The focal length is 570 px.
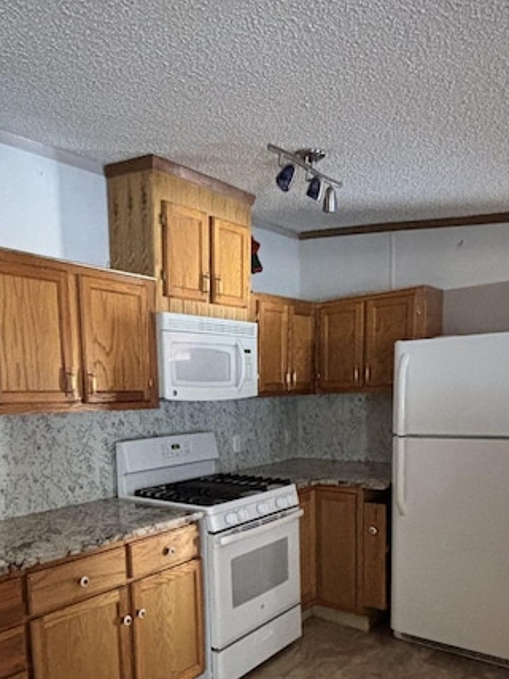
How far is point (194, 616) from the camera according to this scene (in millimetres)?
2565

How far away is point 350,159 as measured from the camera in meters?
3.11

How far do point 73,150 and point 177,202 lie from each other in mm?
556

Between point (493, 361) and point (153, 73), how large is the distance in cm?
211

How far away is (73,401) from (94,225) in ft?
3.33

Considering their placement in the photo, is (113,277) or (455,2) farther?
(113,277)

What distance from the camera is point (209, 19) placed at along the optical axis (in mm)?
1927

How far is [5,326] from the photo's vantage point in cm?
222

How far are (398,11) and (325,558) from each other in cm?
287

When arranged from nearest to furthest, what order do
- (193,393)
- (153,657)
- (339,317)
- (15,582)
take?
(15,582) → (153,657) → (193,393) → (339,317)

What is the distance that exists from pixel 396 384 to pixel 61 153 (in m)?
2.14

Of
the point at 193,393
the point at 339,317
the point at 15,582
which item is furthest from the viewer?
the point at 339,317

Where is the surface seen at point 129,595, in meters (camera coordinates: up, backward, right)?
(-1.11, -2.24, -0.54)

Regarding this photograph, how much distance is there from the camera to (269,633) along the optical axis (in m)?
2.96

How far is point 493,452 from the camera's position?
3.08m

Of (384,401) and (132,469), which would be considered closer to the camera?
(132,469)

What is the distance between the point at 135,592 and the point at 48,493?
71 centimetres

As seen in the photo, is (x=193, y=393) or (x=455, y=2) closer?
(x=455, y=2)

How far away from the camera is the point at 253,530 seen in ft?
9.40

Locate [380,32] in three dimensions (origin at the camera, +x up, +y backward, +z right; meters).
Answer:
(0.89, -2.05, 0.36)

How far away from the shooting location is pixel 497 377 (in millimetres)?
3126

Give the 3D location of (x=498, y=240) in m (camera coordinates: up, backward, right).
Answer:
(0.55, -4.07, 1.51)

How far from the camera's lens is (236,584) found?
9.03 ft
